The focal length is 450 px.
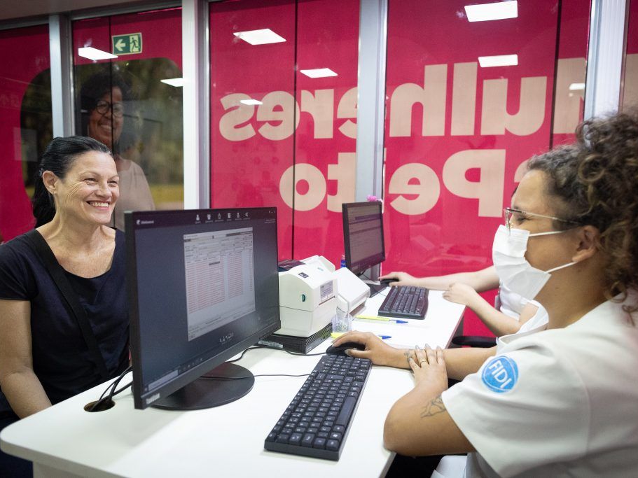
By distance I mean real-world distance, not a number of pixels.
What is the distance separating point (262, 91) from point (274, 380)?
113 inches

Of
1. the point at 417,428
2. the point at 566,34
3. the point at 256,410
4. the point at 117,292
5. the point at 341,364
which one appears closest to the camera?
the point at 417,428

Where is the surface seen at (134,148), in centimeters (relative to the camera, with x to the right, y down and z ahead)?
(-169, -83, 408)

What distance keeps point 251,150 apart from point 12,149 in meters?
2.75

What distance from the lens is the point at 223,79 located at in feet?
12.3

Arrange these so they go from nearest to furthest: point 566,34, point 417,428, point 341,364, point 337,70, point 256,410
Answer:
point 417,428
point 256,410
point 341,364
point 566,34
point 337,70

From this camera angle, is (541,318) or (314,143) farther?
(314,143)

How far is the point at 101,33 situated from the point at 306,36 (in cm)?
205

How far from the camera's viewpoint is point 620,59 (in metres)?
2.76

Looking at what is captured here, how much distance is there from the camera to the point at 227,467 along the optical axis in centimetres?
89

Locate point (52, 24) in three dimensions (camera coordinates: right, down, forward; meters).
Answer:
(-2.49, -2.00, 4.15)

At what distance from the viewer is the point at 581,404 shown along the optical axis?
2.59ft

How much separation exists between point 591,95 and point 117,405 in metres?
3.13

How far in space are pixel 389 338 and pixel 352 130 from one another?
2.04 m

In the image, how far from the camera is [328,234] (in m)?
3.55

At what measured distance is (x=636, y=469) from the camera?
0.83 meters

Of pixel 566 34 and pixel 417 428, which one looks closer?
pixel 417 428

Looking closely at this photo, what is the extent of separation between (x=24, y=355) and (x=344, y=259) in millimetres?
1490

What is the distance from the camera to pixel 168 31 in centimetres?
387

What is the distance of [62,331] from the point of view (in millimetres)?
1496

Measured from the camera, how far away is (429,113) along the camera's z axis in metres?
3.19

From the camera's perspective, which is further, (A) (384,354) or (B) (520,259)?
(A) (384,354)

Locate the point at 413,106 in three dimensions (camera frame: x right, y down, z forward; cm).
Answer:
(68, -96, 322)
